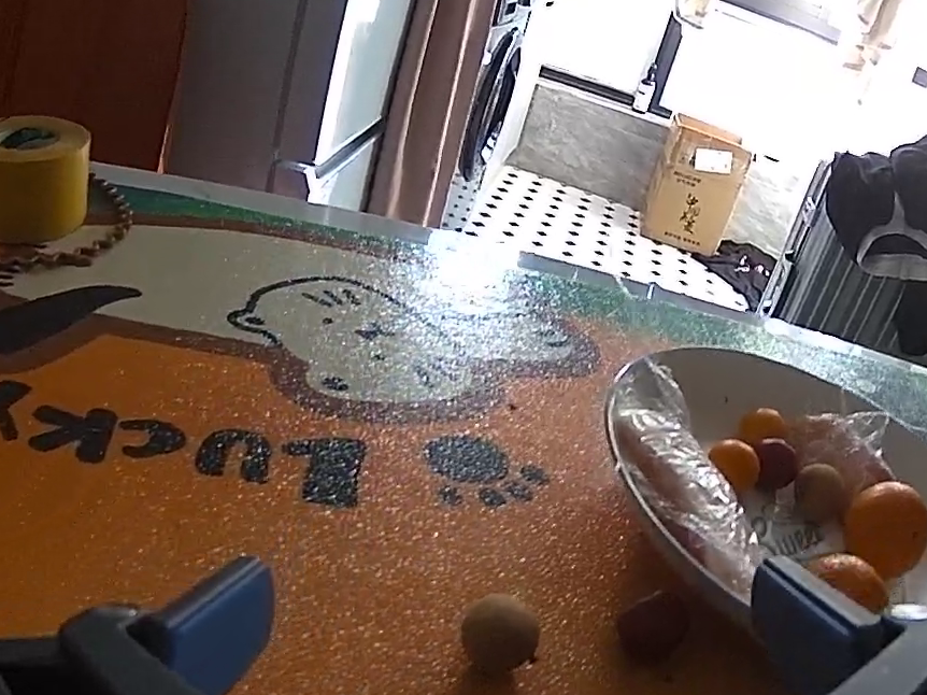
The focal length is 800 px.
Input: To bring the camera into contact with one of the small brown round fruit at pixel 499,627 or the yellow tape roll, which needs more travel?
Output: the yellow tape roll
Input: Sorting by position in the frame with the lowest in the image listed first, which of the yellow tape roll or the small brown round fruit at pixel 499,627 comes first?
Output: the small brown round fruit
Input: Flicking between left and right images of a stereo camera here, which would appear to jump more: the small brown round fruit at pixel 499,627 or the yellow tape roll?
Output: the small brown round fruit
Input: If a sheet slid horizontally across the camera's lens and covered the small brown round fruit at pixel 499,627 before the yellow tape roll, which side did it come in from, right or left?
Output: right
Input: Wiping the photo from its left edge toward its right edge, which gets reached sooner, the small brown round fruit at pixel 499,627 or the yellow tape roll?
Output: the yellow tape roll
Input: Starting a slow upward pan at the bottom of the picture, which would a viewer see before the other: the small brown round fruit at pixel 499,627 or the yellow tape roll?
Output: the small brown round fruit
